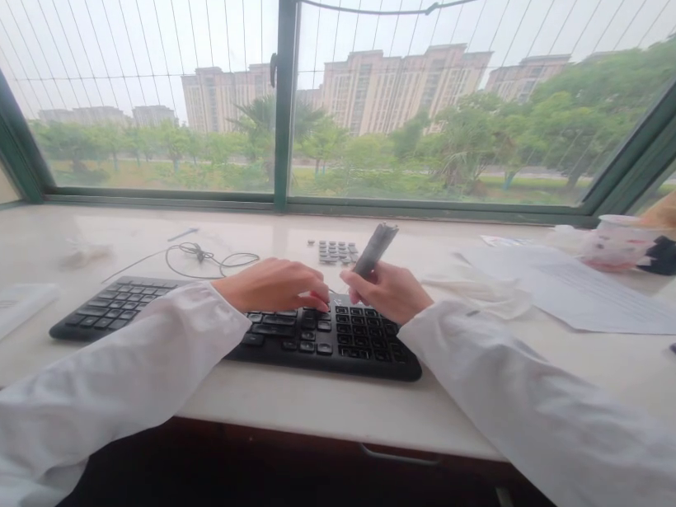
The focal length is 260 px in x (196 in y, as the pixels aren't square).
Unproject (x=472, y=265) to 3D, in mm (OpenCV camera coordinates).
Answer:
(250, 30, 573)

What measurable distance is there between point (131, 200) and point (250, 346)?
94.1 centimetres

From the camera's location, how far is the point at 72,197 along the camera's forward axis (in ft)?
2.499

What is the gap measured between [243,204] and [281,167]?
0.206 meters

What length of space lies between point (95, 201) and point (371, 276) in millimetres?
1103

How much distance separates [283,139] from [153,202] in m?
0.557

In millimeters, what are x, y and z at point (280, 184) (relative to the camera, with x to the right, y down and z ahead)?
(-184, -288, 787)

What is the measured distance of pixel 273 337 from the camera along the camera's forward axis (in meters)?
0.287

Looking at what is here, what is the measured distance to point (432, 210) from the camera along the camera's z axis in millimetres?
929

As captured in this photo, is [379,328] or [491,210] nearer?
[379,328]

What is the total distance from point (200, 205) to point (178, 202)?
8.4cm

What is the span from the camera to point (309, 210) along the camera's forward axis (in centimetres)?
86.0

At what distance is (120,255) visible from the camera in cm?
43.5

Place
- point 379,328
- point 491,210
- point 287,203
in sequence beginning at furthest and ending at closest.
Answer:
1. point 491,210
2. point 287,203
3. point 379,328

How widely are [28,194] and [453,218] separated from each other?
1.519m

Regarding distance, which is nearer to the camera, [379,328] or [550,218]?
[379,328]

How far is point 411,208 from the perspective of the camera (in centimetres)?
92.1

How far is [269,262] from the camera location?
296 mm

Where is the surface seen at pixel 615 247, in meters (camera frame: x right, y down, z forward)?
(0.514, -0.015, 0.630)

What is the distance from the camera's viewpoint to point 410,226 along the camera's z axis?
870 mm

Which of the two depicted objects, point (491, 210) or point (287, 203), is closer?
point (287, 203)

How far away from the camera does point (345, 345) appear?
301mm

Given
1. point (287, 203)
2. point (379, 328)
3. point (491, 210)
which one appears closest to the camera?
point (379, 328)
